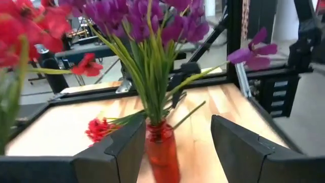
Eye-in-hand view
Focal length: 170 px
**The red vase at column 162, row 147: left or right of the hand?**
left

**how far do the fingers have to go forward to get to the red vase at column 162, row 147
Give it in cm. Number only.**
11.0

